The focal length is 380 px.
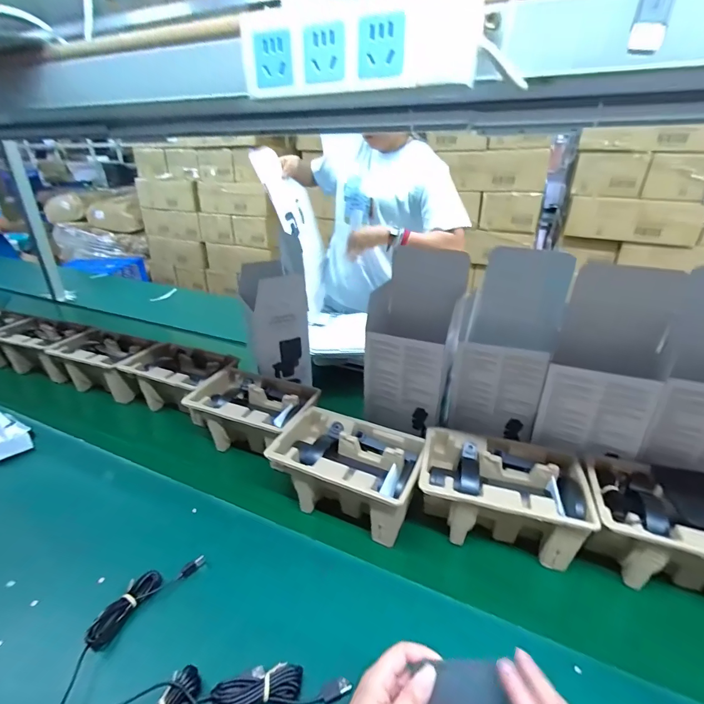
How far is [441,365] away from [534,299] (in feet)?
0.846

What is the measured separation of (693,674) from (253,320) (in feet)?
2.790

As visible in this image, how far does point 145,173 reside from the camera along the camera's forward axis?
2282mm

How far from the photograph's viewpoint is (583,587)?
1.777ft

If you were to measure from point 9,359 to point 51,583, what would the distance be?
0.660 metres

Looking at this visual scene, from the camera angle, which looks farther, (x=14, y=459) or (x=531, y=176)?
(x=531, y=176)

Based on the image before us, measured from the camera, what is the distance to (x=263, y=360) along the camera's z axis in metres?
0.842

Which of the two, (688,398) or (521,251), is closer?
(688,398)

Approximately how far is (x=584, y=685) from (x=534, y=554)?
16.0cm

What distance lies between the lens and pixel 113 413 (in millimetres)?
924

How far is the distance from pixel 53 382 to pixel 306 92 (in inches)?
40.54

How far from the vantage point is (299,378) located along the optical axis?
0.890 metres

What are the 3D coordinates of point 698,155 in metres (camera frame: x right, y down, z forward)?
(1.279, -0.726, 1.402)

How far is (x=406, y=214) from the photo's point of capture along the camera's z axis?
1116mm

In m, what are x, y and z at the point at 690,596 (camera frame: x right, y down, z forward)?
(0.447, 0.323, 0.501)

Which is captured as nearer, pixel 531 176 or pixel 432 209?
pixel 432 209

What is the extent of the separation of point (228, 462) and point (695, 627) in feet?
2.463

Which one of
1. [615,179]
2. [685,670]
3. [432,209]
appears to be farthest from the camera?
[615,179]

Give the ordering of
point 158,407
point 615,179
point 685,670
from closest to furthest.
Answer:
point 685,670 < point 158,407 < point 615,179

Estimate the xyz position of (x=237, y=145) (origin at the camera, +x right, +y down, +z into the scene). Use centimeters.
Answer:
(-61.4, -111.0, 203.8)

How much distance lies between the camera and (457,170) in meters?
1.785

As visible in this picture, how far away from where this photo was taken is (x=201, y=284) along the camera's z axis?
101.51 inches

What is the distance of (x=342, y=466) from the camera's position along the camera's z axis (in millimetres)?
561
